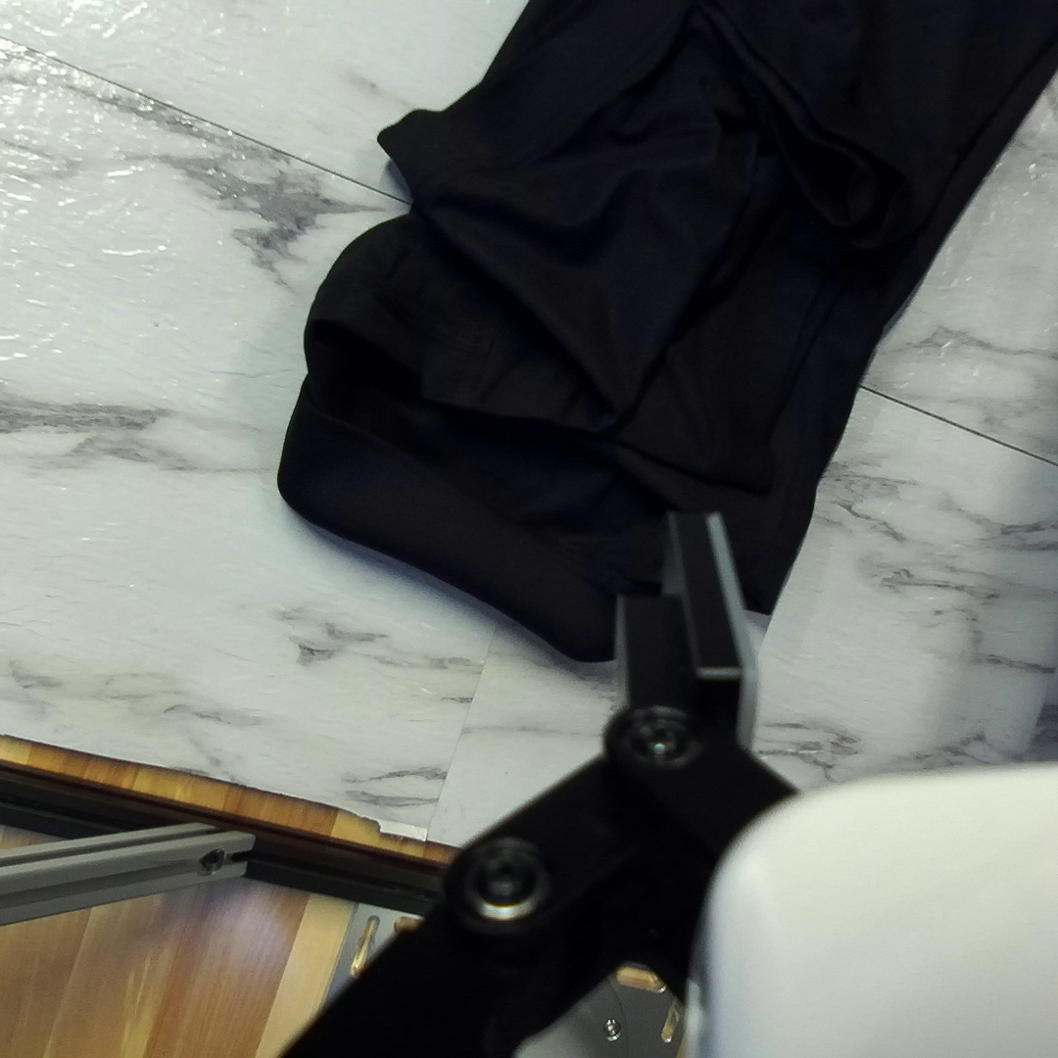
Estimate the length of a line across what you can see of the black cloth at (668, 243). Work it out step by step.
Physical size ≈ 23.6 cm
Edge pixels: (419, 110), (871, 351)
Apparent size = √((871 − 419)² + (351 − 110)²) = 512 px
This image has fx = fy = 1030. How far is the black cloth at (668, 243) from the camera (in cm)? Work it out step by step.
Distance = focal length × physical size ÷ apparent size = 1030 × 23.6 ÷ 512 = 47.5 cm
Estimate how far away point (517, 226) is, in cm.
44.0
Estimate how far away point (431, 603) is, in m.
0.477
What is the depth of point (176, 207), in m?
0.430
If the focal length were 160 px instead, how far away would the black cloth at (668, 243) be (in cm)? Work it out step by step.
Distance = focal length × physical size ÷ apparent size = 160 × 23.6 ÷ 512 = 7.4 cm
